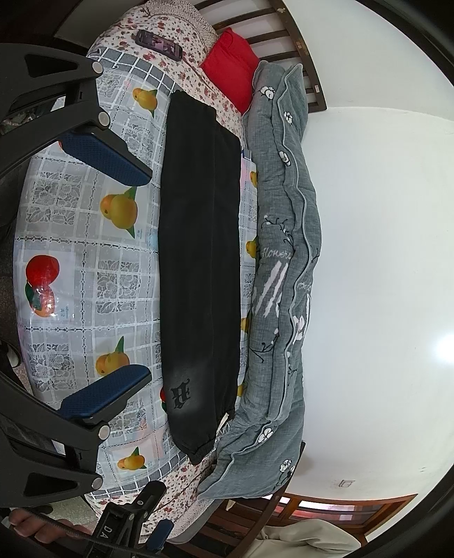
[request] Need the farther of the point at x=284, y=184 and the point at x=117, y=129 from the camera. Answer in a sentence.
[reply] It's the point at x=284, y=184.
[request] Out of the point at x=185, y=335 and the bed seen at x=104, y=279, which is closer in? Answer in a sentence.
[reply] The bed seen at x=104, y=279 is nearer the lens.
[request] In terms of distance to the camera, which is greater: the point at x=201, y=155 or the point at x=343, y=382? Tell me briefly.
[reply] The point at x=343, y=382, I'd say.
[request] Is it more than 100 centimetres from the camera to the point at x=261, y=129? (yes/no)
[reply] No.
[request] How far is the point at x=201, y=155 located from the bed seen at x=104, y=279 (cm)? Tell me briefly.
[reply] Approximately 33.0 centimetres.
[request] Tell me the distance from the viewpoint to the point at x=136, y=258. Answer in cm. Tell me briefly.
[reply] Somewhere near 32.9 centimetres.
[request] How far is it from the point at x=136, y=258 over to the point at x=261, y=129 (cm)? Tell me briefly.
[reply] ~66.2 centimetres
